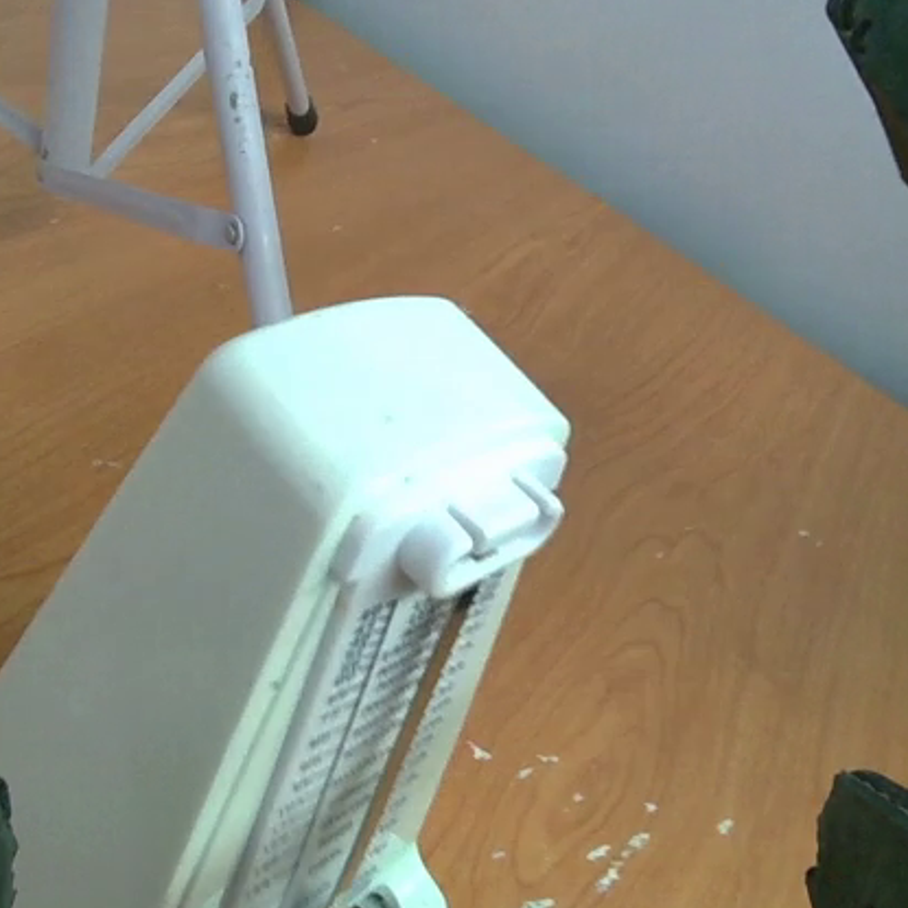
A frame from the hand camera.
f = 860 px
Query: Which lateral direction should the end effector move to get clear of the tripod leg at (241, 141)?
Result: right
Query: As pictured, is the small white metronome at (276, 646) to the right or the left of the gripper fingers?
Result: left
Query: Okay, so there's the small white metronome at (276, 646). Is the tripod leg at (241, 141) closer to the camera than that, or farther?
Result: farther
Query: To drag the small white metronome at (276, 646) across to the tripod leg at (241, 141), does it go up or down in the image?
Result: up
